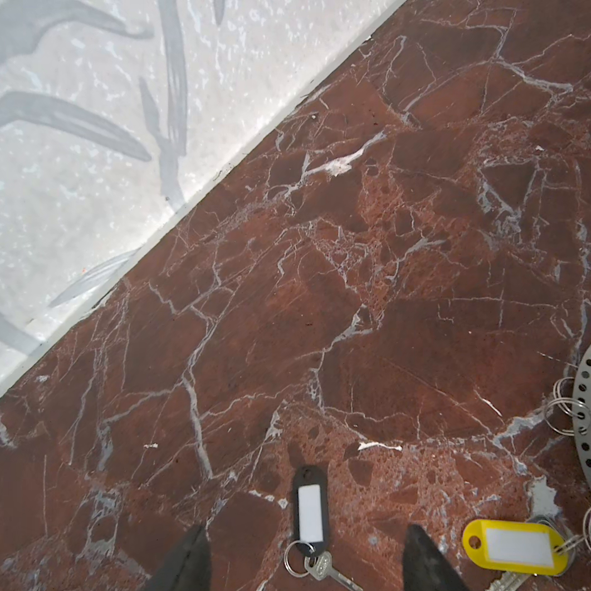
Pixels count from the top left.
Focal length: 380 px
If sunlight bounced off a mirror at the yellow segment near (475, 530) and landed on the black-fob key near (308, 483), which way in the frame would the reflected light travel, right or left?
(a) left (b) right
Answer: (a)
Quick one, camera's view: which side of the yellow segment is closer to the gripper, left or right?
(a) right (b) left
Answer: (b)
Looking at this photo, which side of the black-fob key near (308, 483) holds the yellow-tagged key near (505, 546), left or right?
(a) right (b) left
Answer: (a)
